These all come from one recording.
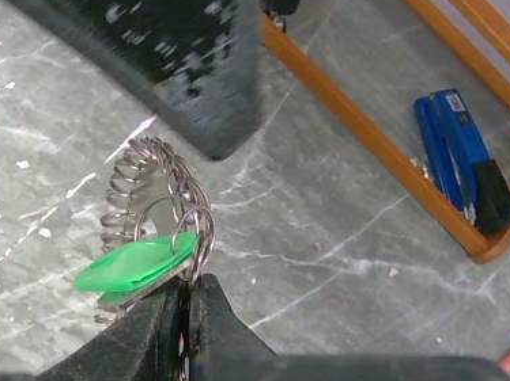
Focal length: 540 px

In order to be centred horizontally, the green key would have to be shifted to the right.
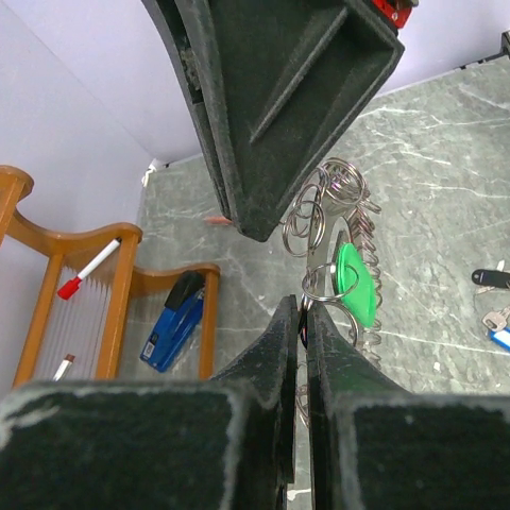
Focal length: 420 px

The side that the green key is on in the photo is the right.
